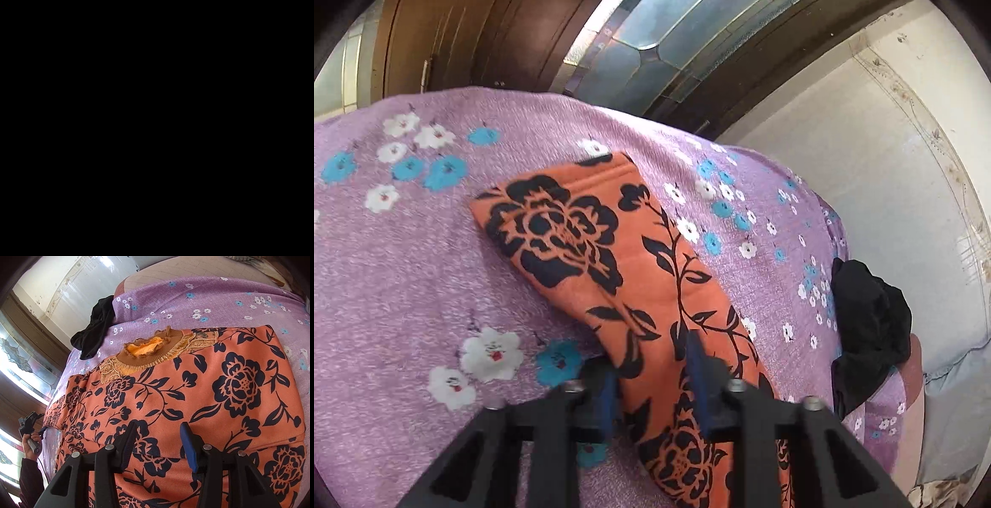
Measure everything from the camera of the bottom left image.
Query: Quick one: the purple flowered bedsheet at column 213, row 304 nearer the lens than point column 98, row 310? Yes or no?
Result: yes
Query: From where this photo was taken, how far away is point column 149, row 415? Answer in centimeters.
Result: ~15.4cm
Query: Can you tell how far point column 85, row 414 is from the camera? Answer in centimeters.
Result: ~21.9cm
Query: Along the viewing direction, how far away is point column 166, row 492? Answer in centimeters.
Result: ~9.5cm
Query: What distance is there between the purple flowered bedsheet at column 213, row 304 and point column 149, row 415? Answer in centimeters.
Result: ~31.8cm
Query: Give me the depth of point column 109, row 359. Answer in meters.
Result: ~0.276m
